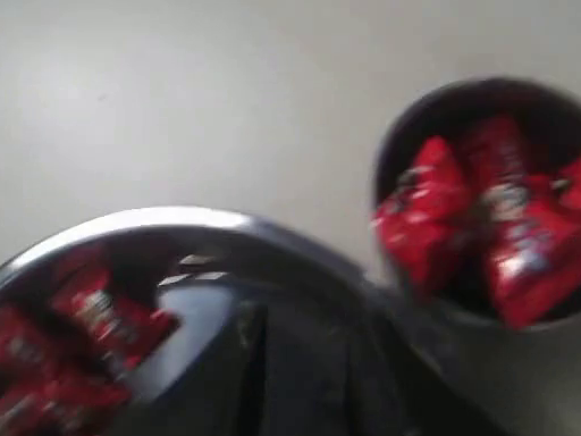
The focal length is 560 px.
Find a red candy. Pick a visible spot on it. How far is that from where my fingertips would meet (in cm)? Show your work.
Where the fingertips would meet: at (309, 342), depth ≈ 12.0 cm
Red candy: at (125, 329), depth ≈ 22.3 cm
Ahead = object depth - fingertip depth = 22.3 - 12.0 = 10.3 cm
Right of the fingertips ≈ -7.3 cm
Down from the fingertips ≈ 2.2 cm
Total distance = sqrt(ahead^2 + right^2 + down^2) = sqrt(10.3^2 + (-7.3)^2 + 2.2^2) = 12.8 cm
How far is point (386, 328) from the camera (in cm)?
10.3
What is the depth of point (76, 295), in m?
0.23
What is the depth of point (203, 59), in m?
0.26
